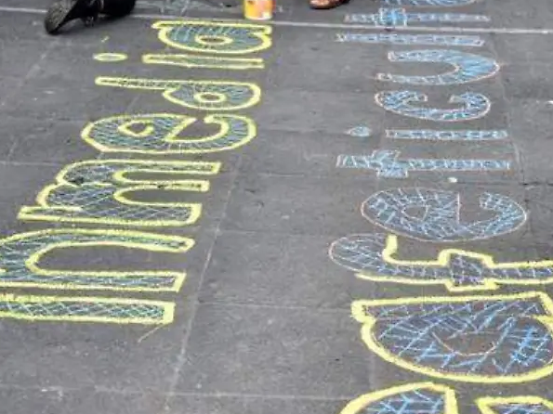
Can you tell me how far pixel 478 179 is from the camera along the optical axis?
483 cm

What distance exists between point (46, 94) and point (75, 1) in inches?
42.3

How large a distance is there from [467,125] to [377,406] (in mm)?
2433

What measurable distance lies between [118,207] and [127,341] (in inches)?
40.6

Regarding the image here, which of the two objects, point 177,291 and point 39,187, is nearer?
point 177,291

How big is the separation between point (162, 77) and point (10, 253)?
2.09 m

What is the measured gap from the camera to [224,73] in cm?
612

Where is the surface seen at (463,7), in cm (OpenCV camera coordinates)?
(120, -128, 735)

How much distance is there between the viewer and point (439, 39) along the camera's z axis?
6.71 meters

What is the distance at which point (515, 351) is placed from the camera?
3.56 m

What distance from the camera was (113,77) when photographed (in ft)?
19.9

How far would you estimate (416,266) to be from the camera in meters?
4.07

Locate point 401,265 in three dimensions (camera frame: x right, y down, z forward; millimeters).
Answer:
(448, 209, 4088)

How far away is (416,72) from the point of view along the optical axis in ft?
20.2

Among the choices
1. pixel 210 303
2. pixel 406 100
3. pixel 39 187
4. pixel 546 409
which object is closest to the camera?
pixel 546 409

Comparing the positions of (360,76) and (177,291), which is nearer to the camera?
(177,291)

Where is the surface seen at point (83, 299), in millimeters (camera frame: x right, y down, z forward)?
(-649, 312, 3883)

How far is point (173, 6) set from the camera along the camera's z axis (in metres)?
7.28

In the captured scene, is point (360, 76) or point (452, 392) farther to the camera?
point (360, 76)

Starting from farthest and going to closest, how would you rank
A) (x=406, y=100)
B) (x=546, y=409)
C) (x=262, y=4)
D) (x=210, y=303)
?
(x=262, y=4) → (x=406, y=100) → (x=210, y=303) → (x=546, y=409)

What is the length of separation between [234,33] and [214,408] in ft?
12.6

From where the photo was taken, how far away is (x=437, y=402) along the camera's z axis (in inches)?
130

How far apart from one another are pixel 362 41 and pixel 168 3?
1.38 meters
